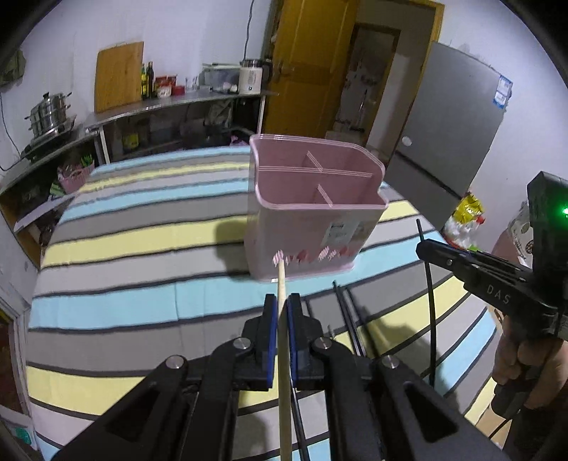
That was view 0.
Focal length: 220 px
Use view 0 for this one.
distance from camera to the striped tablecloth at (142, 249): 10.0 inches
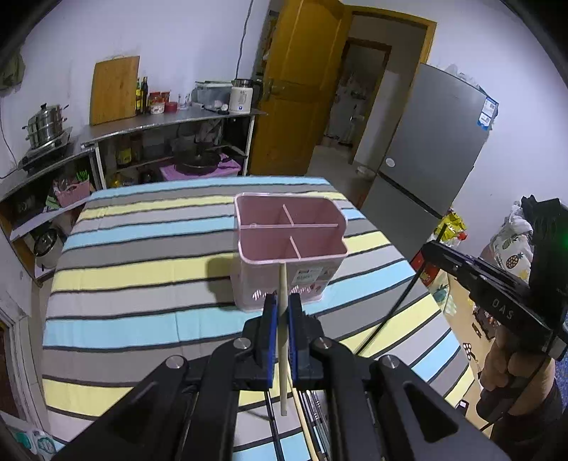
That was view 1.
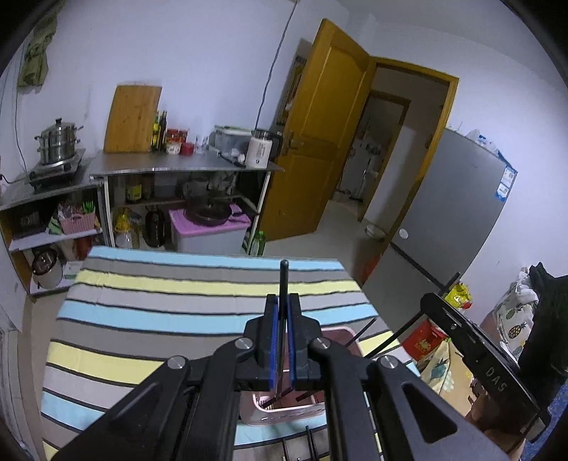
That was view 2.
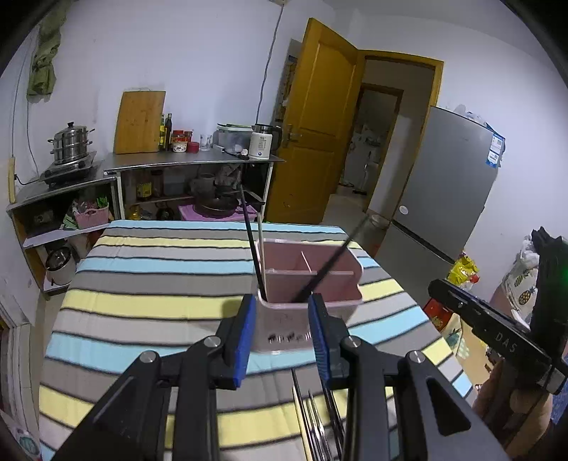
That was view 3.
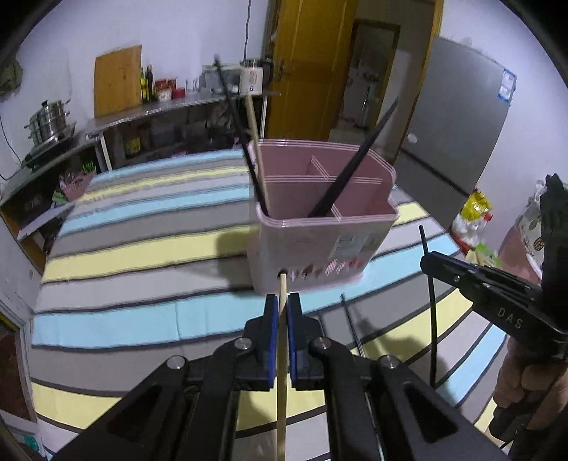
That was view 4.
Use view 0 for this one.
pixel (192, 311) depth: 8.4 inches
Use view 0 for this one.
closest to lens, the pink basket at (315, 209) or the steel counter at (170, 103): the pink basket
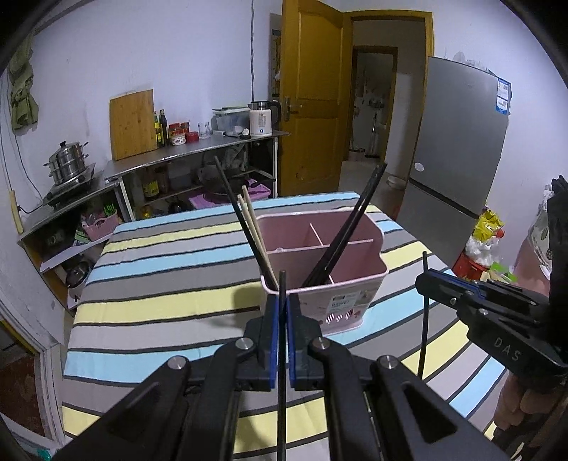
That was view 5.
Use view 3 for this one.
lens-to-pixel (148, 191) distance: 49.6 inches
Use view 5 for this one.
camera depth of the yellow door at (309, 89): 53.9 inches
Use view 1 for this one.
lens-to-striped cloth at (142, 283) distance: 11.6 inches
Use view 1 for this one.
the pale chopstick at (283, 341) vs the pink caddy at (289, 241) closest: the pale chopstick
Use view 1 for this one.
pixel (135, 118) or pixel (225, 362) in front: pixel (225, 362)
